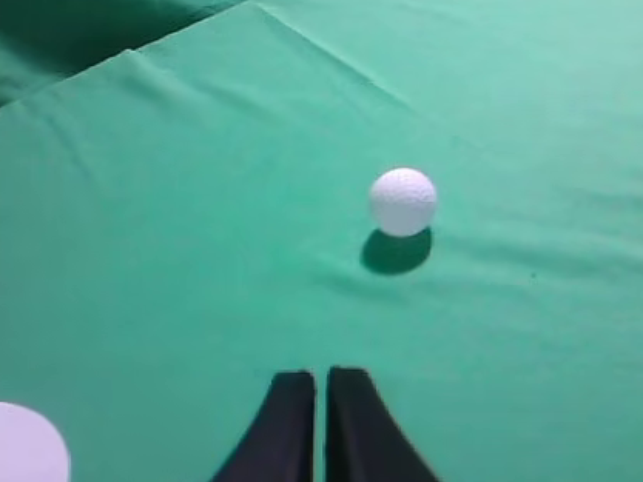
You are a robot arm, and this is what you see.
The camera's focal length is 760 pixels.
**Now find how far the point at [202, 107] is from the ball located at [403, 200].
A. 0.519 m
B. 0.250 m**
B

**How far from the camera would you say the point at [589, 128] is?
A. 0.491 m
B. 0.860 m**
A

**Which is the more distant of the ball located at [403, 200] and the point at [318, 53]?
A. the point at [318, 53]
B. the ball located at [403, 200]**
A

**Estimate how far the point at [589, 128] lies from the point at [642, 468] in the physical scene.
A. 0.136 m
B. 0.076 m
C. 0.242 m
D. 0.431 m**
C

**Would you say the point at [202, 107] sits under 0.36 m away from the camera?
A. No
B. Yes**
A

